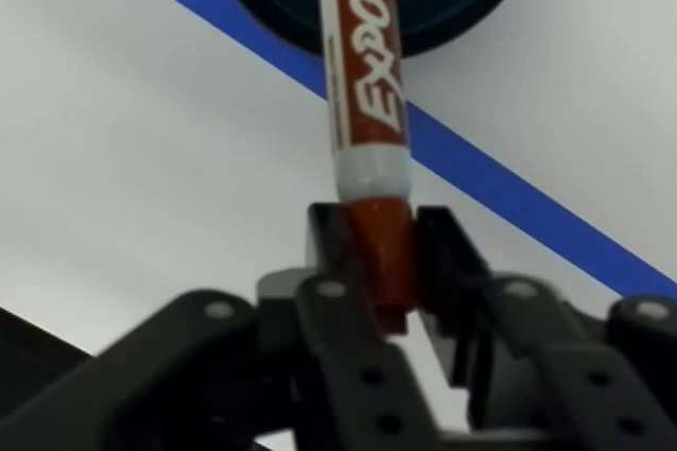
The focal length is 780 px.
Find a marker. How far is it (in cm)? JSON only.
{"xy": [366, 18], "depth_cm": 17.2}
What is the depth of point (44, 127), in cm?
40.5
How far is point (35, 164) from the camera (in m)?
0.418
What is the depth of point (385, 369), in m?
0.099
